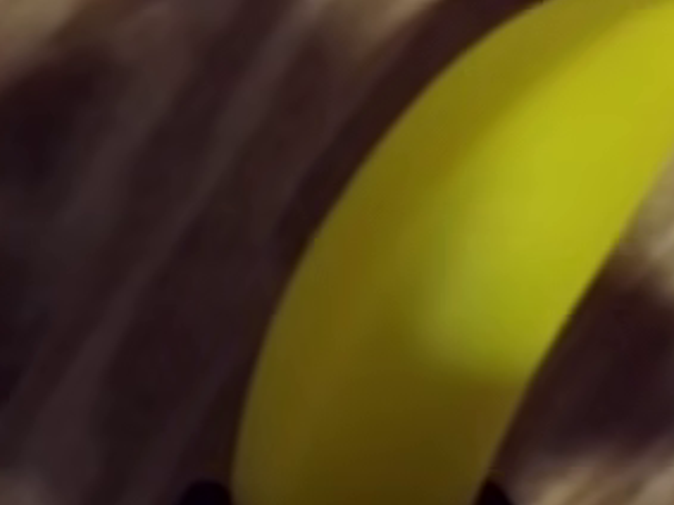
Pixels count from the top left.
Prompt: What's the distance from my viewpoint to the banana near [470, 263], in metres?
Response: 0.095 metres

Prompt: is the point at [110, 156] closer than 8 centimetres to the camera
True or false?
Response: false

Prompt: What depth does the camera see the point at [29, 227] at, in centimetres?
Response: 13.5 centimetres

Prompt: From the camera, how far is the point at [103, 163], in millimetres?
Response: 132 millimetres

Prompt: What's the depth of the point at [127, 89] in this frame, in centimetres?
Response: 12.9 centimetres

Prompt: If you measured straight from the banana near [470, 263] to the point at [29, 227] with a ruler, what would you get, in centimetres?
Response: 7.2 centimetres

